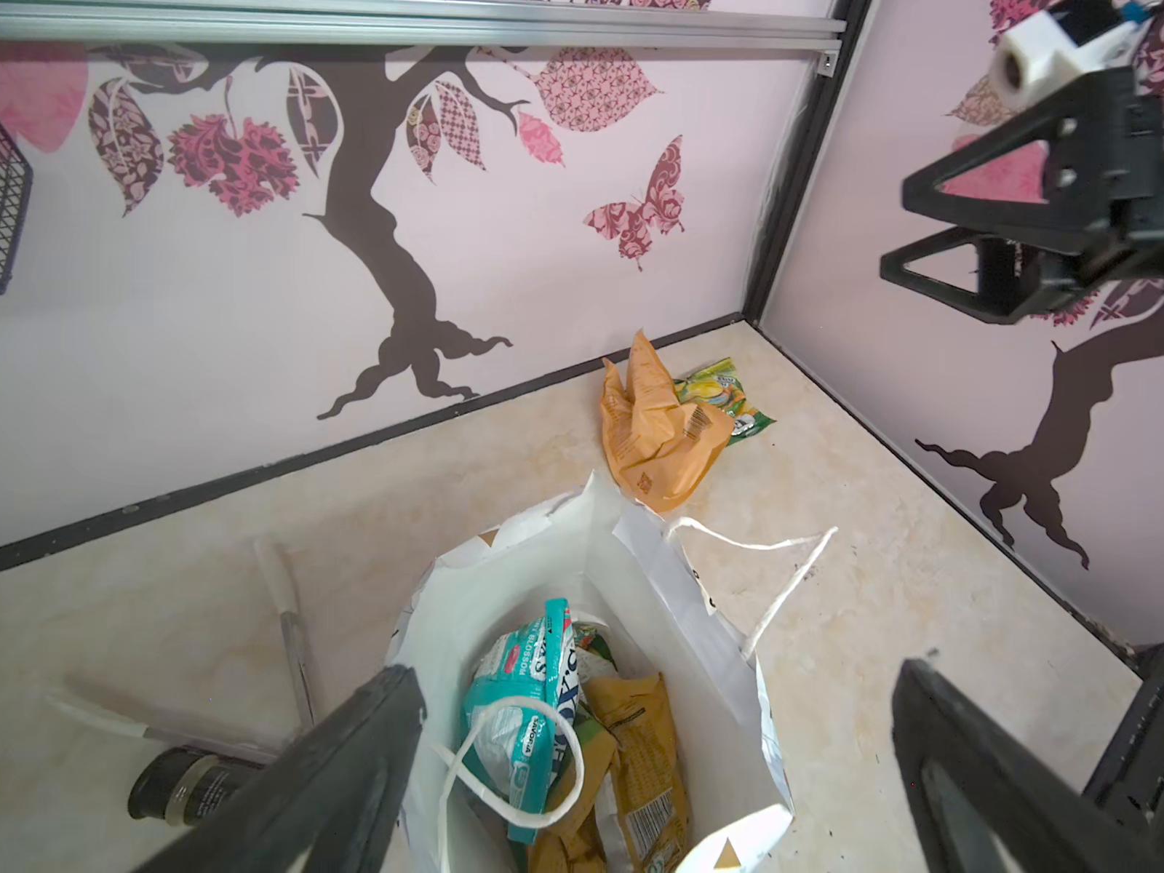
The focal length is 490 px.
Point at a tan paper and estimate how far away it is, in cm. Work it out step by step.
Pixel: (664, 438)
Edges: (604, 383), (702, 478)
Size in pixels = √((702 - 604)² + (478 - 383)²) = 136 px
Physical size ≈ 18.4 cm
Distance = focal length × physical size / size in pixels = 490 × 18.4 / 136 = 66.3 cm
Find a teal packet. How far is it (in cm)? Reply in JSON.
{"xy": [523, 665], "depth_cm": 34.7}
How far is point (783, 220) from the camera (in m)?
0.850
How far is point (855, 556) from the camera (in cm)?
61.0
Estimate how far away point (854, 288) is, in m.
0.794
